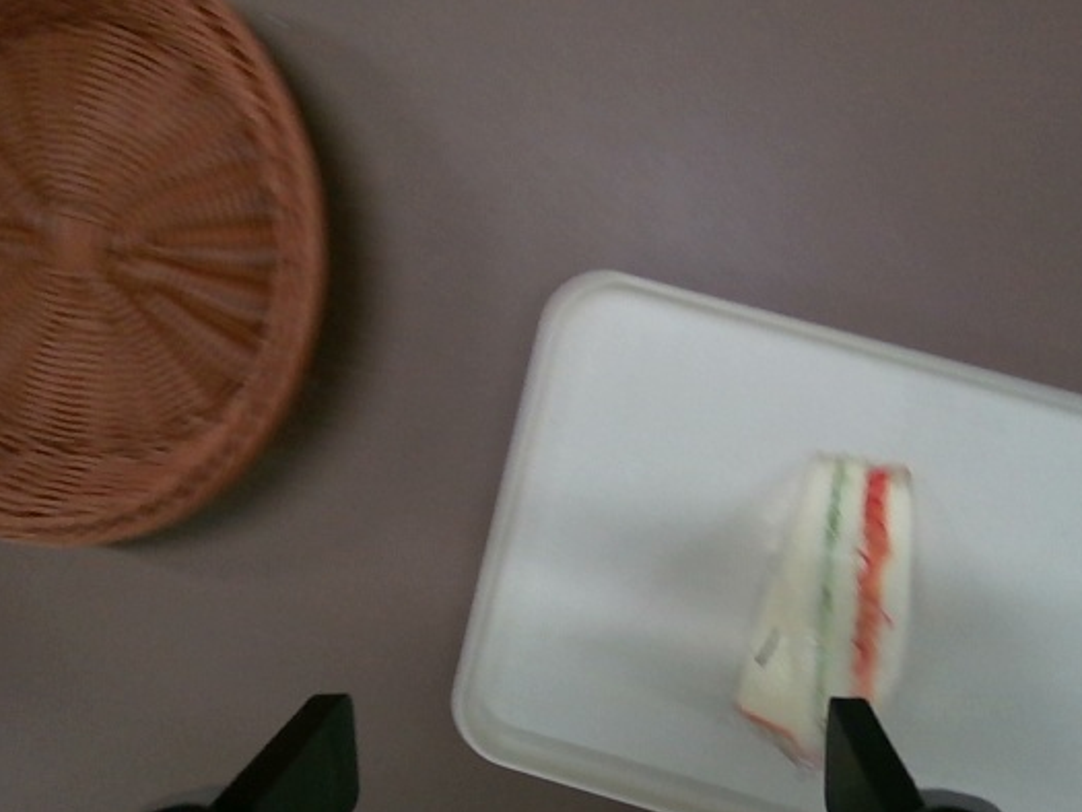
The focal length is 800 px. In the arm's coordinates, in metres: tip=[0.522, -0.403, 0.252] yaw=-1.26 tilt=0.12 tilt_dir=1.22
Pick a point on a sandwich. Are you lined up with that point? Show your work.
Sandwich: at (839, 588)
Spot straight below the gripper: (676, 508)
Error right in the picture ≈ 0.083 m
Error up in the picture ≈ -0.041 m
Picture right, in the arm's axes = (cos(yaw), sin(yaw)) = (cos(-1.26), sin(-1.26)) = (0.306, -0.952)
Picture up, in the arm's axes = (-sin(yaw), cos(yaw)) = (0.952, 0.306)
Move = error right × picture right + error up × picture up = 0.083 × (0.306, -0.952) + (-0.041) × (0.952, 0.306) = (-0.014, -0.092) m
Goal = tip + move = (0.522, -0.403) + (-0.014, -0.092) = (0.508, -0.495) m
Distance to move = √((-0.014)² + (-0.092)²) = 0.093 m
Lined up (within 0.02 m)? 0.093 ≥ 0.02, so no
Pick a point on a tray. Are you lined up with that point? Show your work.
Tray: at (652, 464)
Spot straight below the gripper: (676, 508)
Error right in the picture ≈ -0.012 m
Error up in the picture ≈ 0.023 m
Picture right, in the arm's axes = (cos(yaw), sin(yaw)) = (cos(-1.26), sin(-1.26)) = (0.306, -0.952)
Picture up, in the arm's axes = (-sin(yaw), cos(yaw)) = (0.952, 0.306)
Move = error right × picture right + error up × picture up = -0.012 × (0.306, -0.952) + 0.023 × (0.952, 0.306) = (0.018, 0.018) m
Goal = tip + move = (0.522, -0.403) + (0.018, 0.018) = (0.540, -0.385) m
Distance to move = √(0.018² + 0.018²) = 0.025 m
Lined up (within 0.02 m)? 0.025 ≥ 0.02, so no
